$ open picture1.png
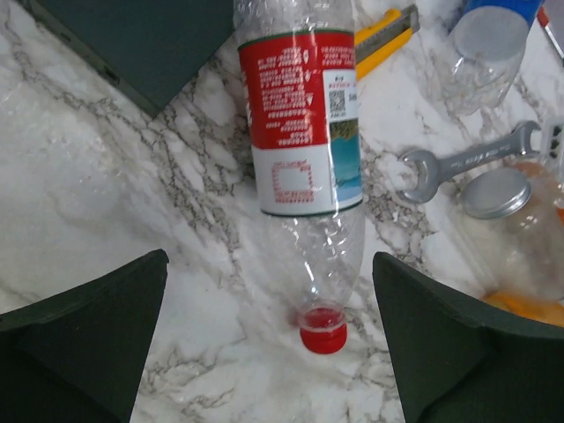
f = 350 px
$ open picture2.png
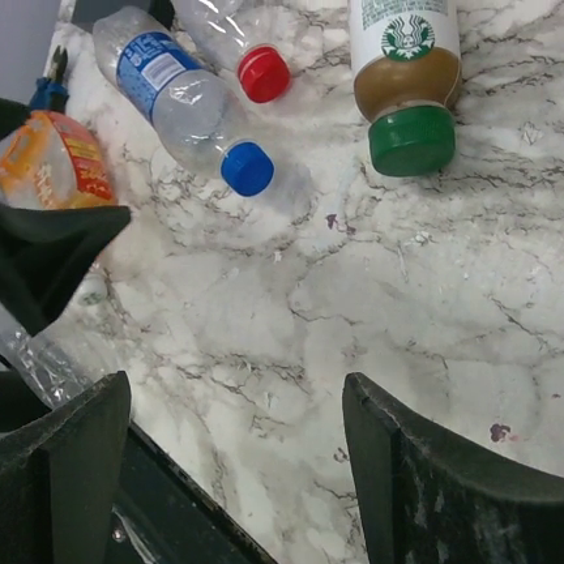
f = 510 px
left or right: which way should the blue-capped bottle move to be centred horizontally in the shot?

right

